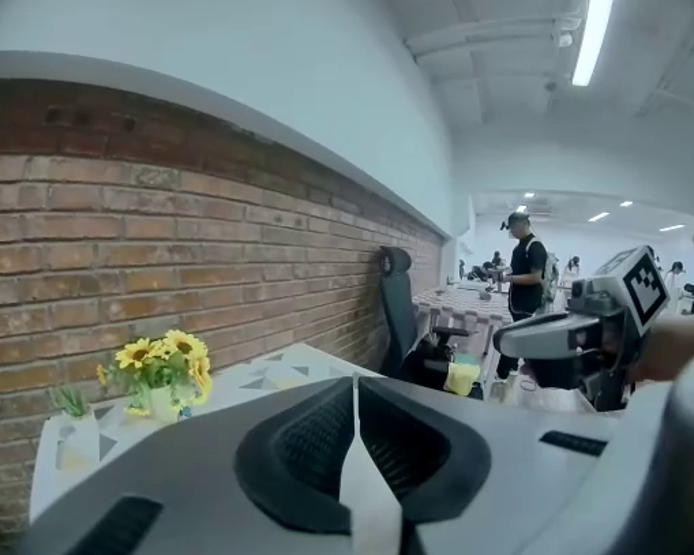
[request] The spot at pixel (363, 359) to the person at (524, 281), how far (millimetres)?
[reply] It's about 1458 millimetres.
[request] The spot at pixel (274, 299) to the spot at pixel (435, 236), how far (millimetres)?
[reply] It's about 2258 millimetres.
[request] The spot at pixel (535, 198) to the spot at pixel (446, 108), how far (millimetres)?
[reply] It's about 3690 millimetres.
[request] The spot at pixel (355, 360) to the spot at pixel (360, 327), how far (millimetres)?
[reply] It's about 191 millimetres.
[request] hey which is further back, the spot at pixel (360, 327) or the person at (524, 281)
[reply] The person at (524, 281).
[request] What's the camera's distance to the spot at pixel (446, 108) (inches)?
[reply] The spot at pixel (446, 108) sits about 80.4 inches away.
